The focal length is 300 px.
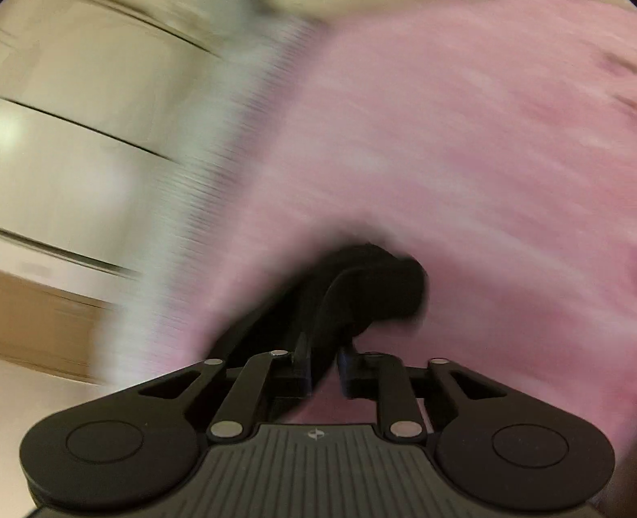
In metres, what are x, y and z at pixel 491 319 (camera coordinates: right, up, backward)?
(0.179, -0.061, -0.271)

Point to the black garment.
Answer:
(359, 289)

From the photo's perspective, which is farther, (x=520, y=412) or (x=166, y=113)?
(x=166, y=113)

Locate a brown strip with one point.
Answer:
(43, 322)

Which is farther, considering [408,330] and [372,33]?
[372,33]

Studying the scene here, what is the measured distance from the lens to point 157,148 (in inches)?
70.82

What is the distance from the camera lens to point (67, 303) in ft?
5.574

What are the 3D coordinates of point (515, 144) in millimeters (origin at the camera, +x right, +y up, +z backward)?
(237, 140, -288)

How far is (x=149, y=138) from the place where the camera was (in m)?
1.732

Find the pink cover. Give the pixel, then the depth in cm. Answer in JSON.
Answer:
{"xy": [462, 159], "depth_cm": 34.4}

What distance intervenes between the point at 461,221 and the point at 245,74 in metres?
0.764

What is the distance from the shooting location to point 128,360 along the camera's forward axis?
908 mm

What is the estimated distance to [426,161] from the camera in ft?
1.276

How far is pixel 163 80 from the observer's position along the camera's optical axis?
1617mm

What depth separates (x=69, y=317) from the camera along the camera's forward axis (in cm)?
173.3

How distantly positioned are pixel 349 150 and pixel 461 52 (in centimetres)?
27.5

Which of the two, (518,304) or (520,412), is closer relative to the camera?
(520,412)

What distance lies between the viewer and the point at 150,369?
0.866m

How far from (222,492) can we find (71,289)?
2.489m

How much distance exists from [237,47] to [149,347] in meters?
1.030

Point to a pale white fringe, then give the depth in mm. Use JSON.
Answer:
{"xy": [205, 180], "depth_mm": 789}

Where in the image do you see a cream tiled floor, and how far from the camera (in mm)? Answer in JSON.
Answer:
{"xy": [76, 159], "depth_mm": 1463}
